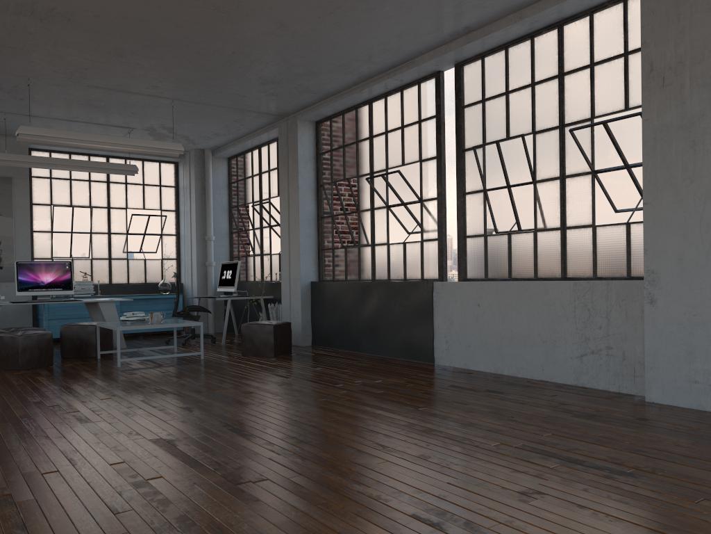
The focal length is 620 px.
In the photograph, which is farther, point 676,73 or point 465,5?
point 465,5

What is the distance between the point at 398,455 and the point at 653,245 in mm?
2554

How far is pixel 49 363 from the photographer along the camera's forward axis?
7040 millimetres

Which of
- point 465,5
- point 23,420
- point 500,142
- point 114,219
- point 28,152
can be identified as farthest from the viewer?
point 114,219

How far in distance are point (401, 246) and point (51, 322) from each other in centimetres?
591

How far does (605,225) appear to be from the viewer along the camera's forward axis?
16.8ft

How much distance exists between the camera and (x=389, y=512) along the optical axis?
2.49 metres

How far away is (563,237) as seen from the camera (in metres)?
5.43

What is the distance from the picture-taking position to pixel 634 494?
2639mm

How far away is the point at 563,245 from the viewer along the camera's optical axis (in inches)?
214

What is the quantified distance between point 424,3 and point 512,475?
4011mm

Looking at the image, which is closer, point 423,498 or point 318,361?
point 423,498

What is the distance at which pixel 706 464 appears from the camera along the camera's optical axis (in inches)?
120

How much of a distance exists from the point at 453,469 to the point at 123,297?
27.8 feet

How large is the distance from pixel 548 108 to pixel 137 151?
495 cm

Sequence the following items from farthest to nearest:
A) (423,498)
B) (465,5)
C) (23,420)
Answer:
(465,5), (23,420), (423,498)

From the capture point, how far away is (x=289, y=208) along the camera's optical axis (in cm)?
883

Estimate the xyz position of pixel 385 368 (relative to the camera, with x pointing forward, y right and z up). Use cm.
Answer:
(637, 31, -88)

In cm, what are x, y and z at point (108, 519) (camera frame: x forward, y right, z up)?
(248, -99, -94)

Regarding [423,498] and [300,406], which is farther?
[300,406]

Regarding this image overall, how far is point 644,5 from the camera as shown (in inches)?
176

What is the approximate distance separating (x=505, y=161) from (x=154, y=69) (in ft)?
12.9

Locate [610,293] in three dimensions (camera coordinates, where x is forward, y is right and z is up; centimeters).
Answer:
(494, 205, -7)
